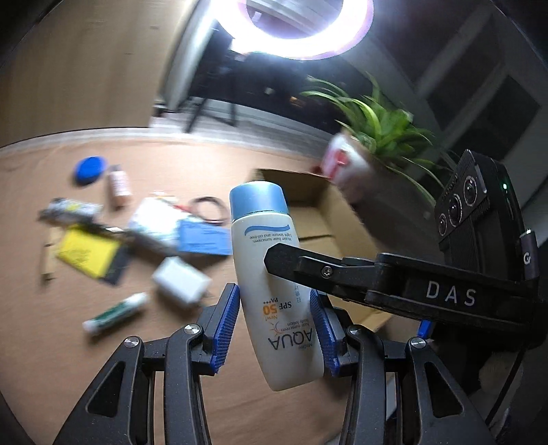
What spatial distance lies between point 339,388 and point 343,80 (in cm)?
82.5

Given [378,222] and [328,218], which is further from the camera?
[378,222]

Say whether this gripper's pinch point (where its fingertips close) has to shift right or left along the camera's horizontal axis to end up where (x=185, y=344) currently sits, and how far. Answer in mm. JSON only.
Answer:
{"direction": "left", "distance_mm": 35}

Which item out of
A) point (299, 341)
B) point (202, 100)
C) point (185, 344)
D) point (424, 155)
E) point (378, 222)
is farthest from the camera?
point (424, 155)

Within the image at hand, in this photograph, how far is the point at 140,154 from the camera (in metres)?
0.286

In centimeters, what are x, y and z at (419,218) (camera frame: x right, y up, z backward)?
(68.6, 7.3, -84.0)

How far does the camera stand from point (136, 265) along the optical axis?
0.197m

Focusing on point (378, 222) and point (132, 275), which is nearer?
point (132, 275)

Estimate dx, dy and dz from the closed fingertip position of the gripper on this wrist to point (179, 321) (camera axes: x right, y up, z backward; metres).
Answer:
(-0.099, -0.057, -0.059)

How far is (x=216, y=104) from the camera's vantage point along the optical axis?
0.483 metres

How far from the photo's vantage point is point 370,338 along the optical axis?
0.239ft

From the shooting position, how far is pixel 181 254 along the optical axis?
210mm

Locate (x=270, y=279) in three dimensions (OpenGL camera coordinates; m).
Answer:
(-0.003, -0.028, -0.125)

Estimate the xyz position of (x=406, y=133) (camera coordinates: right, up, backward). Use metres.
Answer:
(0.228, 0.174, -0.285)

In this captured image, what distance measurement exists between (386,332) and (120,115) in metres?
0.644

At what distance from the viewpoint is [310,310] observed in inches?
4.73

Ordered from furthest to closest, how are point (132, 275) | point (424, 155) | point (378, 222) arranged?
point (424, 155) > point (378, 222) > point (132, 275)

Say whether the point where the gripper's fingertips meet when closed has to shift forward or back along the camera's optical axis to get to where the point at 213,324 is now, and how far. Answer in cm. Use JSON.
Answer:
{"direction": "back", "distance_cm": 4.8}

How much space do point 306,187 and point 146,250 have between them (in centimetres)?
27.9

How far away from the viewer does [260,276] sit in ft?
0.416

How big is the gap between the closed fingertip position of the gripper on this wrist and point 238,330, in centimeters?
11.9

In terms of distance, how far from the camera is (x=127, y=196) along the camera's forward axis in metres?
0.232

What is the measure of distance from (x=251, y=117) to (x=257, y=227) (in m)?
0.539

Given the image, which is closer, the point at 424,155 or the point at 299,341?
the point at 299,341

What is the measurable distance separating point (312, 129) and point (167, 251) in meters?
0.692

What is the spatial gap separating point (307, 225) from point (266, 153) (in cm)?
21.4

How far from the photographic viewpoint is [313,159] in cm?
57.5
